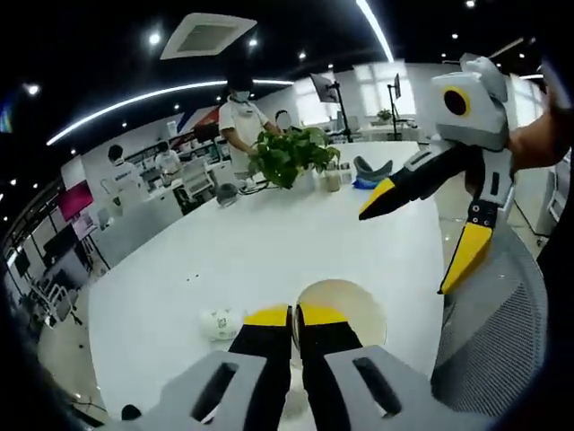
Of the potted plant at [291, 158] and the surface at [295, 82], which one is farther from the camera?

The surface at [295, 82]

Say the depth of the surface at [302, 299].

118 mm

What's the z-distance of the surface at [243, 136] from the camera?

1553 mm

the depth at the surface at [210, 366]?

46 mm

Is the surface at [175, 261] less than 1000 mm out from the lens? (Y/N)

Y

